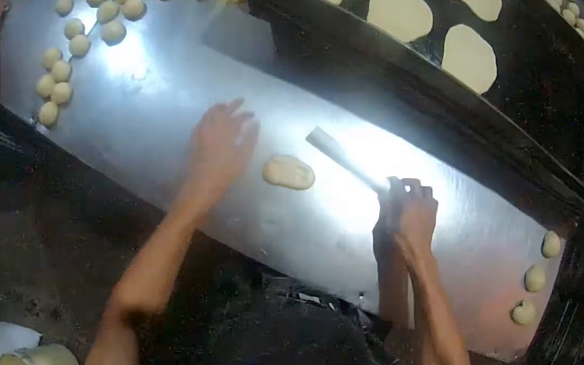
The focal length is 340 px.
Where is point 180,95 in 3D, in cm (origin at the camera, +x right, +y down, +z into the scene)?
(-21.3, -16.5, 60.5)

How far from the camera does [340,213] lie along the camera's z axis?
22.98 inches

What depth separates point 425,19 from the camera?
0.491m

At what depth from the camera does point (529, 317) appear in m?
0.556

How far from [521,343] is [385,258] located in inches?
16.26

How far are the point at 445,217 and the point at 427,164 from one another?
0.356ft

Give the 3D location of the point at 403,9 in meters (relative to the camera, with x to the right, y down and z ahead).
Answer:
(0.187, -0.291, 0.491)

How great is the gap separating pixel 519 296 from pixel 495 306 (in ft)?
0.231

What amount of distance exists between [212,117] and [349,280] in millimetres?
358

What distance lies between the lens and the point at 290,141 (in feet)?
1.934

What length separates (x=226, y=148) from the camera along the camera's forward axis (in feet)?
1.661

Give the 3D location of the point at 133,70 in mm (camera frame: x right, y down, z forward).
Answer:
(-324, -228, 608)

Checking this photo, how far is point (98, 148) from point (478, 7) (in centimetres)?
79.7

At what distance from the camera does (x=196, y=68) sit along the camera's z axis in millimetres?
614

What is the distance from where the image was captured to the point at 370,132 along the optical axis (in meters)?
0.608

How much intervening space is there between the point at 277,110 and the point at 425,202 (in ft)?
0.998

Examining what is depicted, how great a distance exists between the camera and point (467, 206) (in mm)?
601

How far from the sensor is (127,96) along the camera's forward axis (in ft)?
1.980
